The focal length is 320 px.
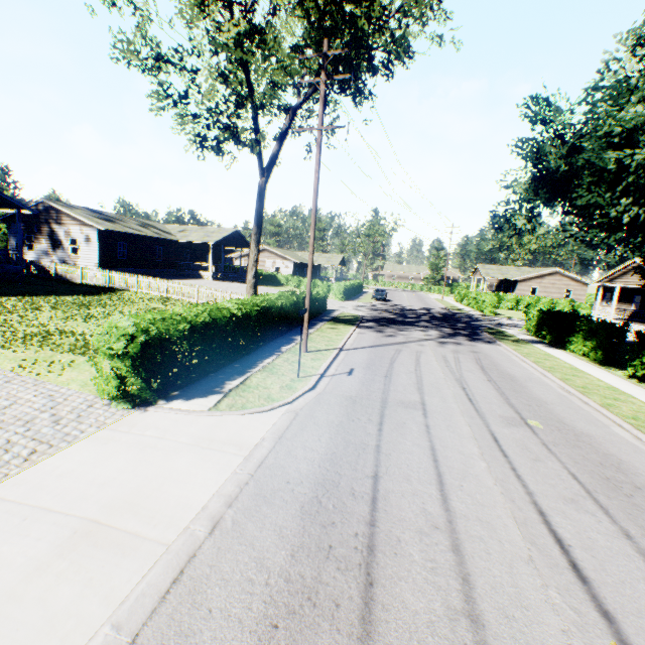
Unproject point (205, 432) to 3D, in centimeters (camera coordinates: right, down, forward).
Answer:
(-252, 237, 692)

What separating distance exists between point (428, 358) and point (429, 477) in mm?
9475

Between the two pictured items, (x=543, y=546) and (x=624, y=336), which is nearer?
(x=543, y=546)

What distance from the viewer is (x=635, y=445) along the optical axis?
800 centimetres

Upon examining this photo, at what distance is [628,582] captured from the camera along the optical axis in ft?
13.8

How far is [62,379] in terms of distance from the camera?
8.73 metres

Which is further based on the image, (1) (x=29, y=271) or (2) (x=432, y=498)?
(1) (x=29, y=271)

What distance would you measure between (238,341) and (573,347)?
19.1 m

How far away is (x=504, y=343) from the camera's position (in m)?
19.7

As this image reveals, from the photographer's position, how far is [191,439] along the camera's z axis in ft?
21.7

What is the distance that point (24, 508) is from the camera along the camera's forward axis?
4574 mm

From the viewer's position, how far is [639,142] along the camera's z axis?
1034 cm

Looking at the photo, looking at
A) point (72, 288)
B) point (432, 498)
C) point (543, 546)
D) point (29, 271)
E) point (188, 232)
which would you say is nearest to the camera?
point (543, 546)

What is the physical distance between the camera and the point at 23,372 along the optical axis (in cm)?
878

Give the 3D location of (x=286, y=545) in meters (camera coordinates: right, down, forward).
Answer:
(-0.48, 2.99, 4.32)

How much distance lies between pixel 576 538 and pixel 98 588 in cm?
644

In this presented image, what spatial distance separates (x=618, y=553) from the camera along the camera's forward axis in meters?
4.62

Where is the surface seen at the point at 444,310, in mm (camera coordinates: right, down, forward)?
(14131, -1338, 37219)

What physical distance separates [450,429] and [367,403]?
90.2 inches

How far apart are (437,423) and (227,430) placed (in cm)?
523

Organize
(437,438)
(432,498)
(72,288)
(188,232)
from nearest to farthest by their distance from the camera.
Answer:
(432,498), (437,438), (72,288), (188,232)

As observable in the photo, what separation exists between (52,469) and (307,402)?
545 centimetres

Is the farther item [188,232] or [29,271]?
[188,232]
